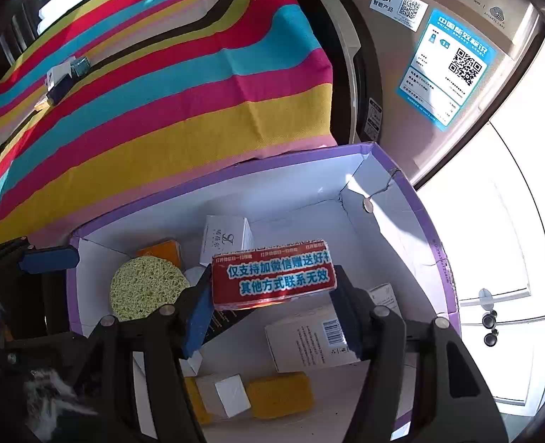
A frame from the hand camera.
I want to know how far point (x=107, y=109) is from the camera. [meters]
About 0.151 meters.

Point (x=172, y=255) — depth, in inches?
About 8.7 inches.

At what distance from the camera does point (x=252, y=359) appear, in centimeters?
About 20.6 centimeters.

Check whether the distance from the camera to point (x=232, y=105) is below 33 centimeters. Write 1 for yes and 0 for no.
1

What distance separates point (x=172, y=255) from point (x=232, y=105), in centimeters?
About 16.6 centimeters.

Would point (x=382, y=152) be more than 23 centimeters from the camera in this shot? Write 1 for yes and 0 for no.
0

